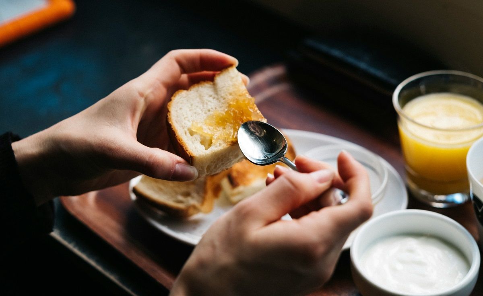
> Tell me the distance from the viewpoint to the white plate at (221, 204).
About 66.8 cm.
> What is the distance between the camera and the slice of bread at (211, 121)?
About 58.2 cm.
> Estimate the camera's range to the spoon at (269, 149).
About 54.9 cm.
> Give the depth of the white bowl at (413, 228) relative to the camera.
About 57.1 cm.
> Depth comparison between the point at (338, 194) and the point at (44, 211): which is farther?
The point at (44, 211).
